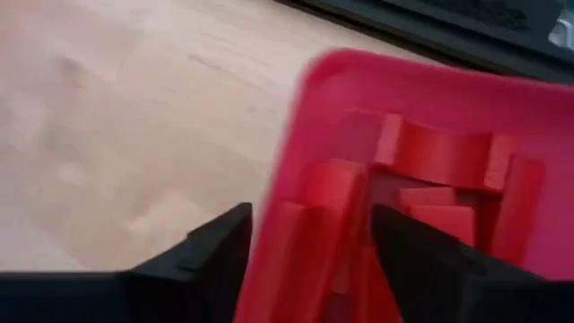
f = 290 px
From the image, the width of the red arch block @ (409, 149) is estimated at 27 millimetres.
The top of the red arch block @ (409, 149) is 32 millimetres above the table.
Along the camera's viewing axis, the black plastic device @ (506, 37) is 154 millimetres out.
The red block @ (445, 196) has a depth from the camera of 147 millimetres.
